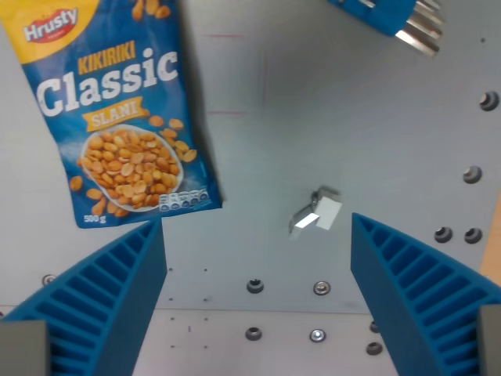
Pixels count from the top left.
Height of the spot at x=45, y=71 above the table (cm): 3
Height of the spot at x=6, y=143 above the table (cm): 0
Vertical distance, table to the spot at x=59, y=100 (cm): 3
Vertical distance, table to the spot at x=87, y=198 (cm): 2
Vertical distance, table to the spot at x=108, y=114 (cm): 3
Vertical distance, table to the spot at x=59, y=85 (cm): 3
